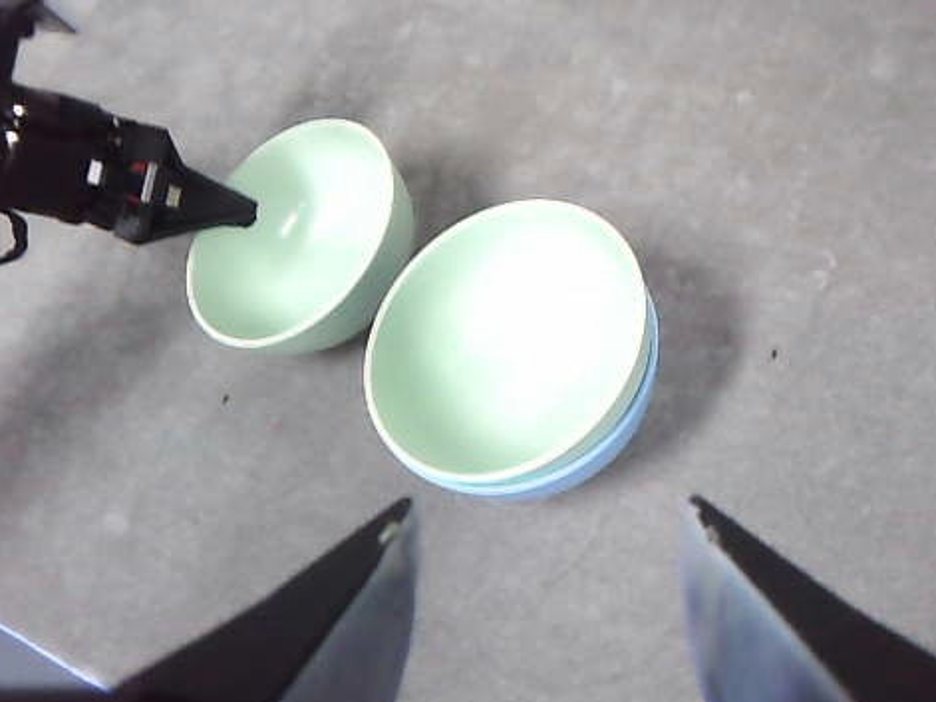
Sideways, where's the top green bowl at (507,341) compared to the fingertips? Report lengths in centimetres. left 2.2 centimetres
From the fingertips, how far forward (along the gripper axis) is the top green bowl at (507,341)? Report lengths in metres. 0.306 metres
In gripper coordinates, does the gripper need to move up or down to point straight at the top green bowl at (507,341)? down
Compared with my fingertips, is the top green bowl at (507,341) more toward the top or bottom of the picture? top
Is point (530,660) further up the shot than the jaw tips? no
